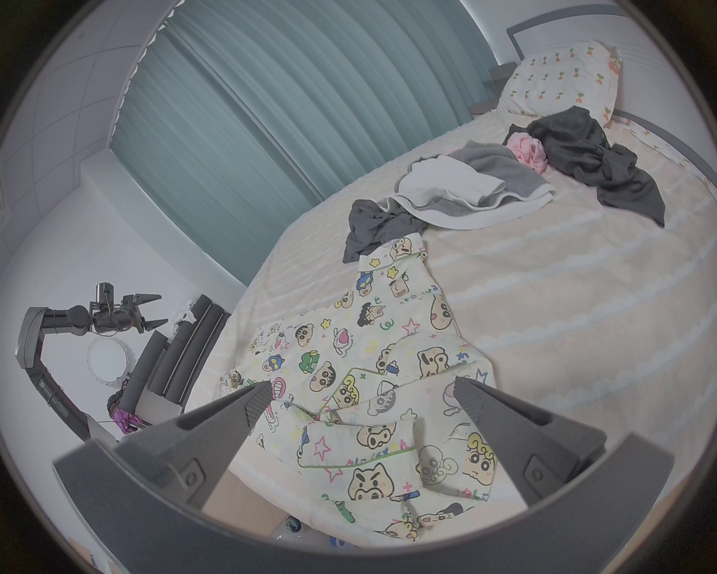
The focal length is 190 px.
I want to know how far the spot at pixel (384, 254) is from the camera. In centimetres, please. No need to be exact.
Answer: about 39 centimetres
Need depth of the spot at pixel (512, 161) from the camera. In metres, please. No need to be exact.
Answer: about 0.27 metres
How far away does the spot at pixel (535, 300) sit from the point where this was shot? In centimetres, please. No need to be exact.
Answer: about 18 centimetres
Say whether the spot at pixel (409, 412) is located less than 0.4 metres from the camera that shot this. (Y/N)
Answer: Y
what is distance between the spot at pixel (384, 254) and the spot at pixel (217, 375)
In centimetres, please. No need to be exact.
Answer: about 70 centimetres
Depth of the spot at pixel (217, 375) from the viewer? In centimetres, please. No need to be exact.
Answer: about 56 centimetres
